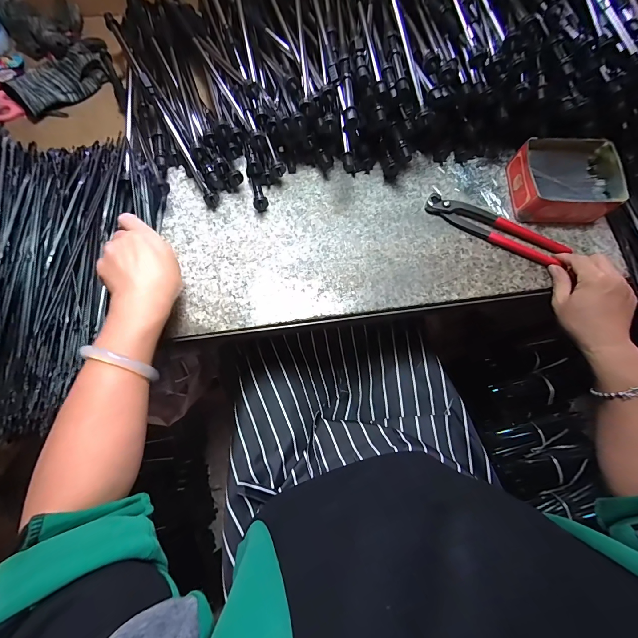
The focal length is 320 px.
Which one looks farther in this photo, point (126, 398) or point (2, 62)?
point (2, 62)

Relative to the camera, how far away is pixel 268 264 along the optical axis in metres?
0.414

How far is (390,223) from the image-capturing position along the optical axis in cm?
43.6

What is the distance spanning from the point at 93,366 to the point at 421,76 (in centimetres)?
47.1

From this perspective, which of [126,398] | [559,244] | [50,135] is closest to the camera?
[126,398]

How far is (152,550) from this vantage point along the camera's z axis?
0.767 feet

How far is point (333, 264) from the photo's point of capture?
41.7 centimetres

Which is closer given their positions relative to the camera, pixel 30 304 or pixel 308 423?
pixel 30 304

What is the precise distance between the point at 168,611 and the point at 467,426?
0.436 metres

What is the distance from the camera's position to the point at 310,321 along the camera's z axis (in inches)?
15.73

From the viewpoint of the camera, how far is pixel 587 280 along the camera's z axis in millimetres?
363

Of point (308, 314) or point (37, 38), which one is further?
point (37, 38)

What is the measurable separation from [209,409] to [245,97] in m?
0.946

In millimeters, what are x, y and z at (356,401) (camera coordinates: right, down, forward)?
(64, 142, 549)

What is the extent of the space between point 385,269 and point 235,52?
369mm

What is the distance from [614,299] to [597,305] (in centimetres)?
1.6

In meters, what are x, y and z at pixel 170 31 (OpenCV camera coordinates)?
(-0.220, -0.425, 0.473)

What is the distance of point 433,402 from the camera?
20.06 inches

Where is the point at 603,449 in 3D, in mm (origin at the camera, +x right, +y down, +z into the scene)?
(329, 150, 370)

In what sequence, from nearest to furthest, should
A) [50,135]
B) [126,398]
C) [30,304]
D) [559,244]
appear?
[126,398] → [30,304] → [559,244] → [50,135]

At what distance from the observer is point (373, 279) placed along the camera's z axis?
1.356 ft

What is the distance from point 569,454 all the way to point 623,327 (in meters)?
0.840

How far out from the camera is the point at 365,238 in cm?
42.8
